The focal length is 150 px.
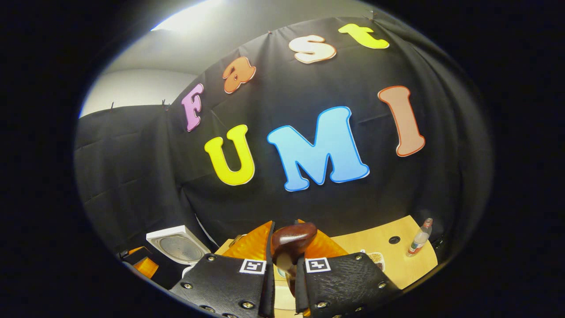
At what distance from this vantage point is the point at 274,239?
0.272 feet

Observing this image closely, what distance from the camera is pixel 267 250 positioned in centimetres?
8.2

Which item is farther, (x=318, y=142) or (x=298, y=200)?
(x=298, y=200)

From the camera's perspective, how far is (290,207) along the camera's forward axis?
0.598m

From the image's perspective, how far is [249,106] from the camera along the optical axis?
22.63 inches

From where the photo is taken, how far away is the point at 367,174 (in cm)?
44.9

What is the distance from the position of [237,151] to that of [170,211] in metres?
0.767

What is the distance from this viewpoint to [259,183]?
2.054ft

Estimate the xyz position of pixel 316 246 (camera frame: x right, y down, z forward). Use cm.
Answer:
(2.5, 7.3, 8.7)

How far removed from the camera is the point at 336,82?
1.400 ft

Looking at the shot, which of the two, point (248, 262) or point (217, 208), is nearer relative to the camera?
point (248, 262)

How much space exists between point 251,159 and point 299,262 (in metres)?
0.576

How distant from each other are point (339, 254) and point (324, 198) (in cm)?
48.7

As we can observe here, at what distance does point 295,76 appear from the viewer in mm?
479

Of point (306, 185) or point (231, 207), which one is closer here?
point (306, 185)

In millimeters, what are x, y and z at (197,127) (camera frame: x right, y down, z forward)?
(-517, -230, 708)

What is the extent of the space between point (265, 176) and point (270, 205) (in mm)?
157
